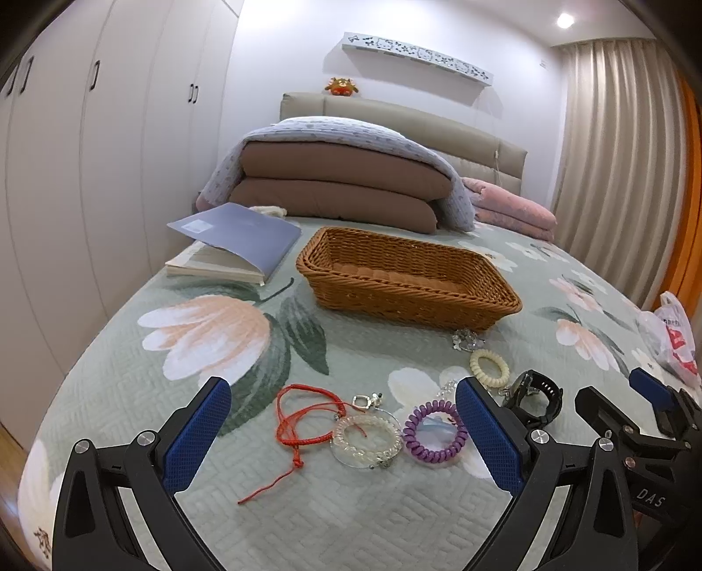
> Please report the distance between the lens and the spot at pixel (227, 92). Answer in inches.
58.2 in
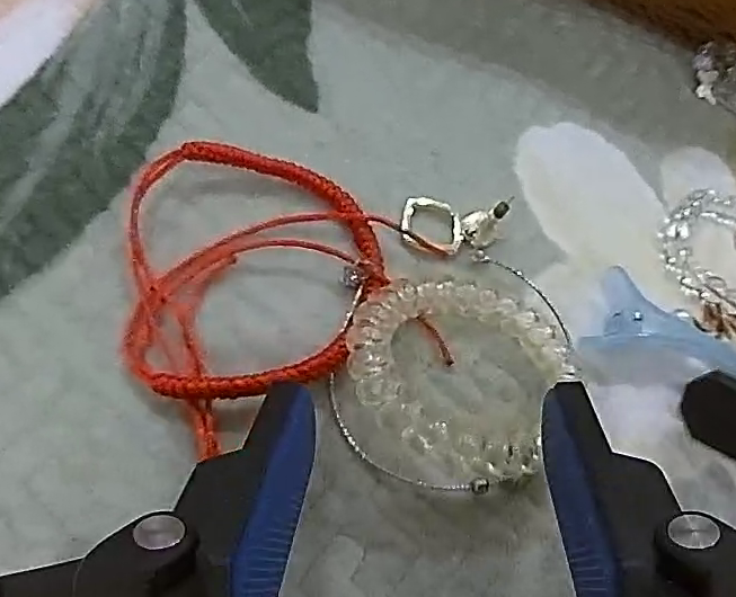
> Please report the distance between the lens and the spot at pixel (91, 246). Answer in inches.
5.5 in
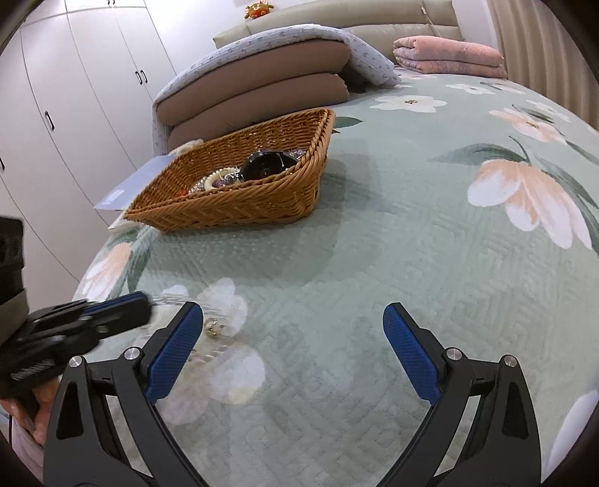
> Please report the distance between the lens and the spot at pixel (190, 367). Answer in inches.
5.7 in
